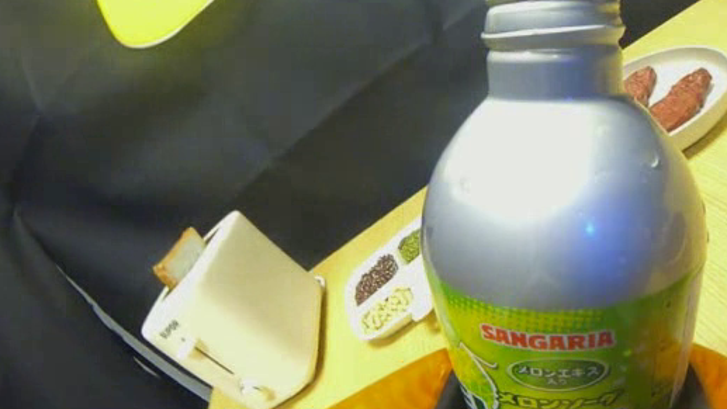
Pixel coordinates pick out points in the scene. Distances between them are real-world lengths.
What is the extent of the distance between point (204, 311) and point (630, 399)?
0.37 m

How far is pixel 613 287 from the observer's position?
0.230 ft

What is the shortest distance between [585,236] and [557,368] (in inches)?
1.35

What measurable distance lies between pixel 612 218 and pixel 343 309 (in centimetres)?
48.5

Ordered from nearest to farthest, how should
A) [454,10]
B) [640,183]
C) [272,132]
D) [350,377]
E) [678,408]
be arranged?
1. [640,183]
2. [678,408]
3. [350,377]
4. [454,10]
5. [272,132]

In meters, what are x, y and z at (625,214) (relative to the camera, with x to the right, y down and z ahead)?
(0.044, 0.002, 0.069)

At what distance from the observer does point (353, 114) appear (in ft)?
2.12

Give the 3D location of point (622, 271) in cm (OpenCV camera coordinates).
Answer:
(4.3, 1.4, 6.9)

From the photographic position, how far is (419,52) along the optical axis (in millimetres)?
606

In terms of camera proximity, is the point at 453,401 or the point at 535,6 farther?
the point at 453,401

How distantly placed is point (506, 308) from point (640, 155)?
0.136 ft

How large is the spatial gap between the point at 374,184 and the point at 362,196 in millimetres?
28

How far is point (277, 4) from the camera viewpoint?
598 millimetres

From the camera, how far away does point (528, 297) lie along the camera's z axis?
7.7cm

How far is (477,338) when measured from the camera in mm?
91

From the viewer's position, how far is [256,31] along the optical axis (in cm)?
61.3

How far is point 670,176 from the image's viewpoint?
0.07 m

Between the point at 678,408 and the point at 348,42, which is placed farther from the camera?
the point at 348,42

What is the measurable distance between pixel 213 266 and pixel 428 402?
344 millimetres

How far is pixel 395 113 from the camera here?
639 mm

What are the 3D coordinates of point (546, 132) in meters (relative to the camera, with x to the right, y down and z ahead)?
(0.032, -0.015, 0.076)

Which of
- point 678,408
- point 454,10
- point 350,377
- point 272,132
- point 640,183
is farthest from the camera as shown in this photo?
point 272,132

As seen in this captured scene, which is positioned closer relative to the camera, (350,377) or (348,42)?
(350,377)
